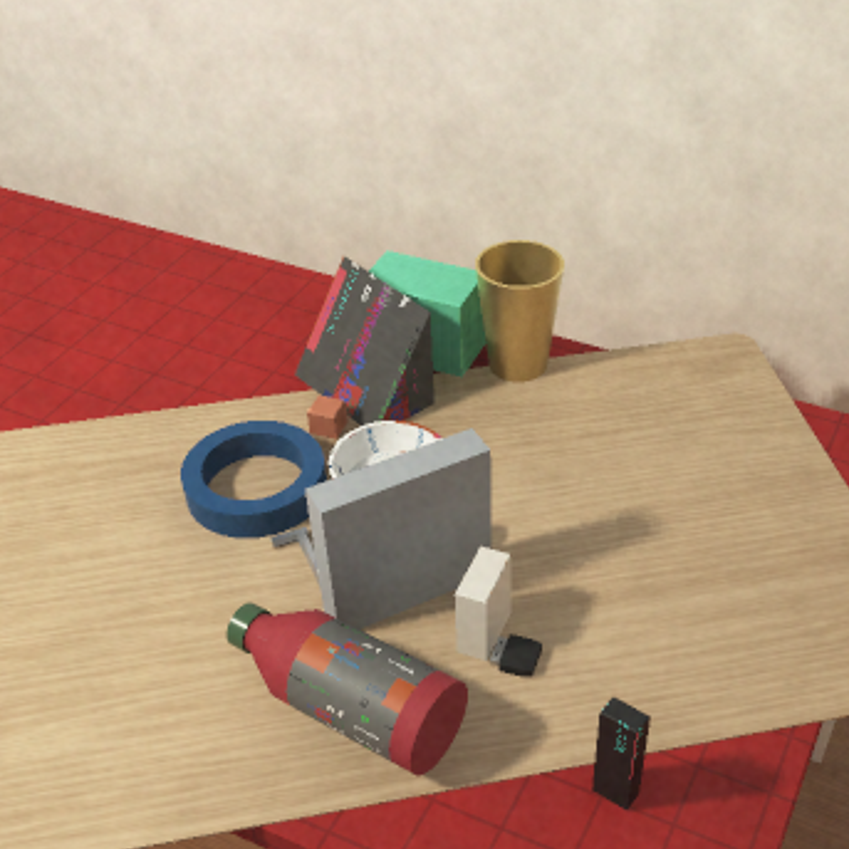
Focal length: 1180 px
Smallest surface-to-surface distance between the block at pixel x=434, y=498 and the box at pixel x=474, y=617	0.9 inches
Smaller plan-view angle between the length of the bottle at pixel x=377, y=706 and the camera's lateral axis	35 deg
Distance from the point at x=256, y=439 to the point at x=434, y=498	8.7 inches
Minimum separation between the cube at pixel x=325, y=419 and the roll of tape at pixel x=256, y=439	0.8 inches
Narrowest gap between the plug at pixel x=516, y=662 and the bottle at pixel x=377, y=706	1.9 inches
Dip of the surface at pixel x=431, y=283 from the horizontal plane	0 deg
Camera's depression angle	39 deg
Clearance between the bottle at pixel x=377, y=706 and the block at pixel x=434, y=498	0.5 inches
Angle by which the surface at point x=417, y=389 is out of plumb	0 deg
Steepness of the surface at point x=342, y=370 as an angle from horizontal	55 deg
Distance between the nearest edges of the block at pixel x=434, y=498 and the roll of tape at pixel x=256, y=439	3.4 inches
